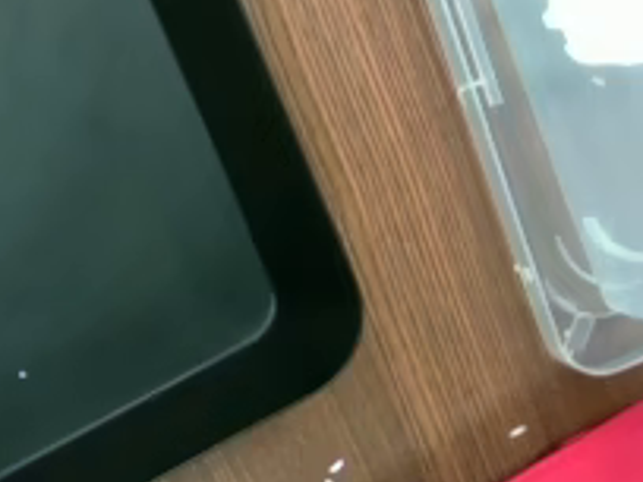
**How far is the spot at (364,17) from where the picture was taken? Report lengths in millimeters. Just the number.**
364

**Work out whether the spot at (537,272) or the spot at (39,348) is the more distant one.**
spot at (537,272)

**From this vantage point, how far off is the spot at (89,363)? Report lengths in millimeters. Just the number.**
324

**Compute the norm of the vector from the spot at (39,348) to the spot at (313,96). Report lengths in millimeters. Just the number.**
125

